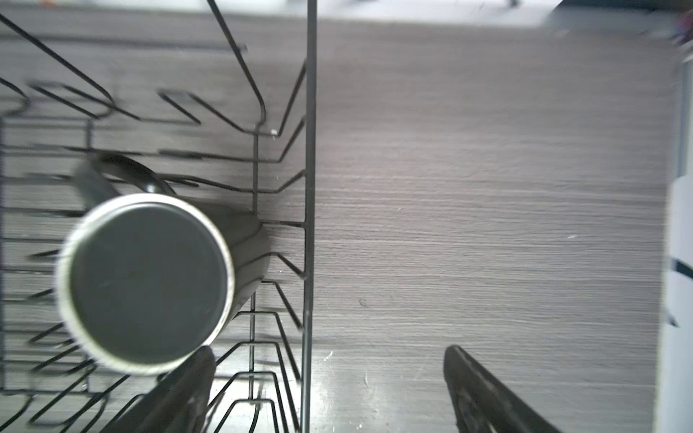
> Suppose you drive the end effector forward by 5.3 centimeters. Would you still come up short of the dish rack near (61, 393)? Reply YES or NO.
YES.
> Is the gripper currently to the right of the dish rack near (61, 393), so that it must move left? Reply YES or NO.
YES.
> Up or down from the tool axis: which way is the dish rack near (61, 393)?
Down.
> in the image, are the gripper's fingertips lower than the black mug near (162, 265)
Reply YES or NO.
YES.
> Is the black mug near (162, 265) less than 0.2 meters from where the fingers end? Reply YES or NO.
YES.
